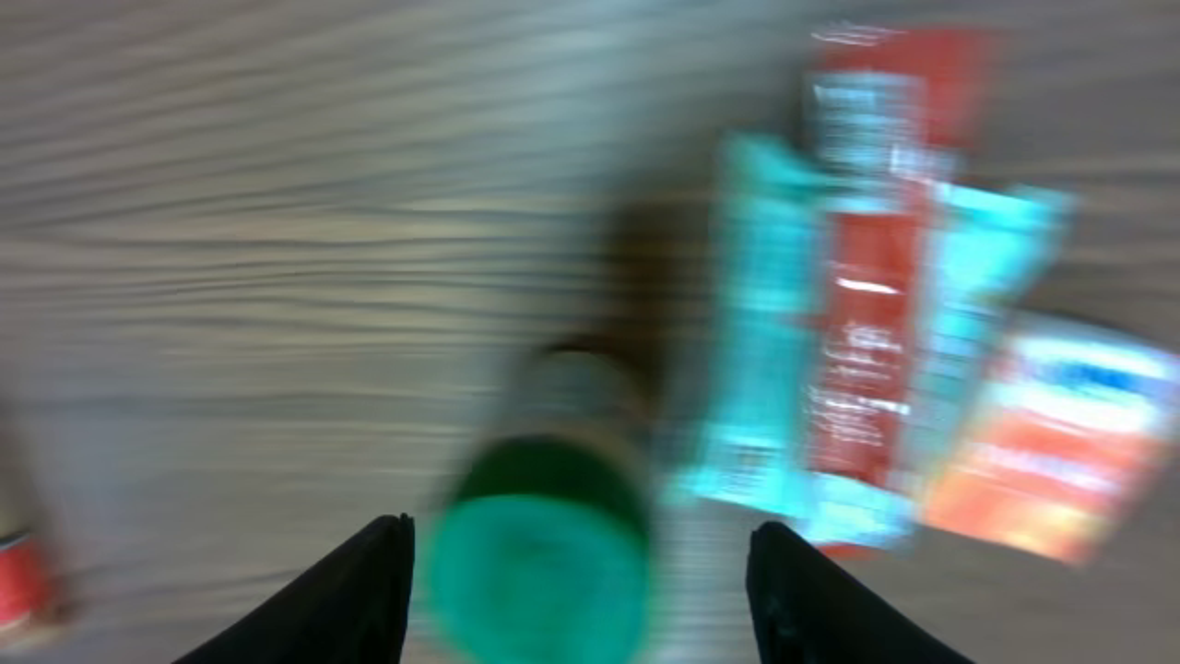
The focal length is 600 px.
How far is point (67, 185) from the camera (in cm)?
22.0
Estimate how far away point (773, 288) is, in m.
0.18
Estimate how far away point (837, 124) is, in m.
0.17
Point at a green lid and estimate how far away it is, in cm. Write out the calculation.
Position in the image: (539, 581)
Opposite edges: (434, 550), (648, 550)
Apparent span = 648 - 434 = 214 px
Actual span ≈ 5.2 cm
Distance = focal length · actual span / apparent span = 600 · 5.2 / 214 = 14.6 cm
